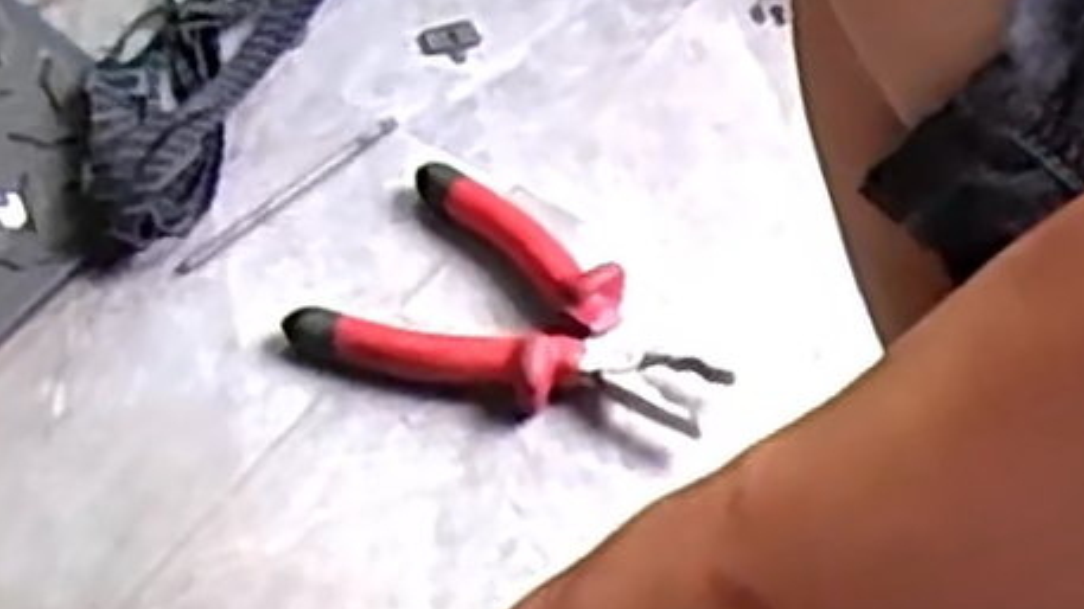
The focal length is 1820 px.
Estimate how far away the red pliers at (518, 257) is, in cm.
80.8
